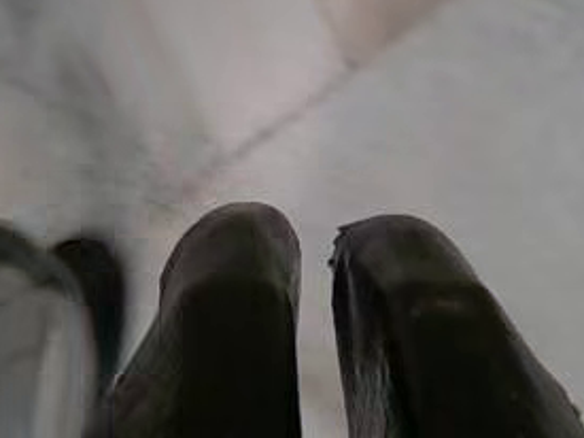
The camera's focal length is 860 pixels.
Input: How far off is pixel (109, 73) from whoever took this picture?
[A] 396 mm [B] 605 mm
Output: B
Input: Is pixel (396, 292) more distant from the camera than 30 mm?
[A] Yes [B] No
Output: A
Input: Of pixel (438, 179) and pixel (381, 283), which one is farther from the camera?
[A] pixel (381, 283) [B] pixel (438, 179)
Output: B
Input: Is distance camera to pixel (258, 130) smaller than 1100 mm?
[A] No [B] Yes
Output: B
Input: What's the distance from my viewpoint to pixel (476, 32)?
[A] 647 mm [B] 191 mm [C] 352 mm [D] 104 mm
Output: A
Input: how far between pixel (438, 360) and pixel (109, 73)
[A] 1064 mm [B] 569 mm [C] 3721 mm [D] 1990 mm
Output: B
